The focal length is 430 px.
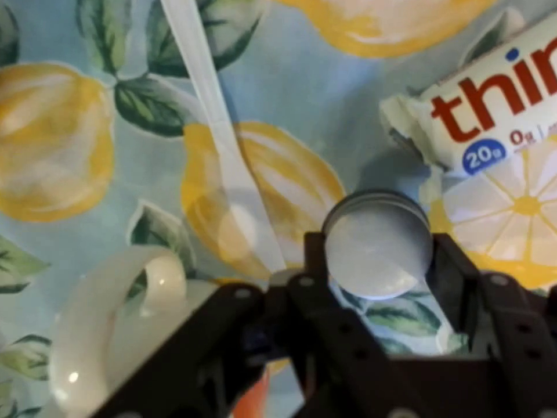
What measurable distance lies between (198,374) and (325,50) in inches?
4.86

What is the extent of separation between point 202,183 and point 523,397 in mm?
147

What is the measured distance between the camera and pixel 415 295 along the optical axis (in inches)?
7.89

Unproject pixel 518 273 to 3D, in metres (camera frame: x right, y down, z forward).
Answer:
(0.109, 0.030, 0.188)

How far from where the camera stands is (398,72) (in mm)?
160

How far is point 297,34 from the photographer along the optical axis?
16.0cm

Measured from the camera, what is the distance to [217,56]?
0.548 ft

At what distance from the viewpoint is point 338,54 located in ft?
0.528

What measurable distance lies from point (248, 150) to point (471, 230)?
0.339 feet

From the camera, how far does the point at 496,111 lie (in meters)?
0.143

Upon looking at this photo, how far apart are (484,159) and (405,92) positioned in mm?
39

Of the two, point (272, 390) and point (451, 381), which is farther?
point (272, 390)

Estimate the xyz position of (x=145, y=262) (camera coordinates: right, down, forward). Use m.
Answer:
(-0.049, 0.020, 0.159)

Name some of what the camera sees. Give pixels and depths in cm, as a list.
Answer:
- protein bar (544,87): 13.6 cm
- white plastic utensil (225,139): 18.0 cm
- round silvery lid (379,250): 16.2 cm
- white mug (86,348): 12.9 cm

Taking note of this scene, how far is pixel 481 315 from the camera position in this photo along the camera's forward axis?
11.1 centimetres

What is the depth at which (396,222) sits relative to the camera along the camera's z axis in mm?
157

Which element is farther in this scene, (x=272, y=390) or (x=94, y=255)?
(x=272, y=390)

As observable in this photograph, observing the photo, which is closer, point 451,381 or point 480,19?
point 451,381
